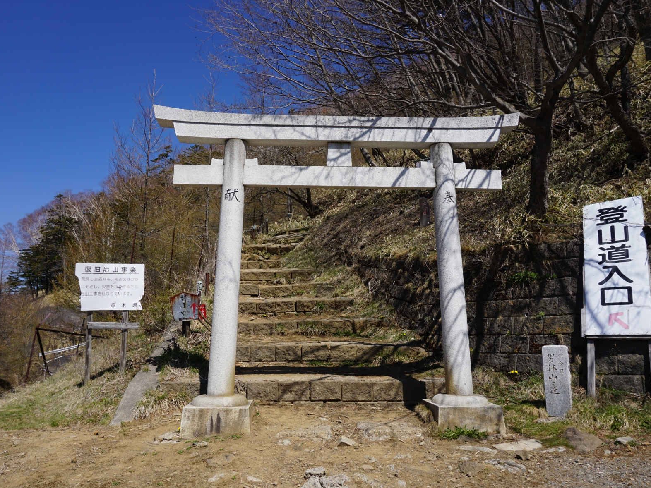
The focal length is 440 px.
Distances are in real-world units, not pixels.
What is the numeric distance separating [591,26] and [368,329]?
4.88m

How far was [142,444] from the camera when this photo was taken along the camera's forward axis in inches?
172

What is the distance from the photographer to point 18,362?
17.3 metres

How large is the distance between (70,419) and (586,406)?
612cm

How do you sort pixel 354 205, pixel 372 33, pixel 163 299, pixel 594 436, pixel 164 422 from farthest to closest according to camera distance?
pixel 354 205, pixel 163 299, pixel 372 33, pixel 164 422, pixel 594 436

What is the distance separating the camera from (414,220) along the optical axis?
9.38m

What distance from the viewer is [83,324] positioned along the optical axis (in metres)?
13.0

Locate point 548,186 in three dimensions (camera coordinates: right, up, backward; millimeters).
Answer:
(3071, 799, -6141)

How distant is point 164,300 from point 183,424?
4042 mm

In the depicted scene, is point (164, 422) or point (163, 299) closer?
point (164, 422)

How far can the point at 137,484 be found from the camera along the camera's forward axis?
3477mm

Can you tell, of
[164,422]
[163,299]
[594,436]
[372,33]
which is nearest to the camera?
[594,436]

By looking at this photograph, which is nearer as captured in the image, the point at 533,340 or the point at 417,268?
the point at 533,340

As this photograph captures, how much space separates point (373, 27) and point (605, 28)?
4111mm

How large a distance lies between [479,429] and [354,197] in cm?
950

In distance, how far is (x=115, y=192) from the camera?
14.0 meters

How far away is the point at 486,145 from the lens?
5588mm

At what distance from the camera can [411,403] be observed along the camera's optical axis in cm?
537

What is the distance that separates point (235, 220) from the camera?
504cm

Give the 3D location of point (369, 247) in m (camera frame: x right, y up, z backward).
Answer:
(0.91, -0.08, -9.06)

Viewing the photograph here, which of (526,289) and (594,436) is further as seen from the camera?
(526,289)

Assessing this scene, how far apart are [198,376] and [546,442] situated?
4.04 metres

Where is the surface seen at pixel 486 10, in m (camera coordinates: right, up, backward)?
(2.70, 3.93, -7.41)
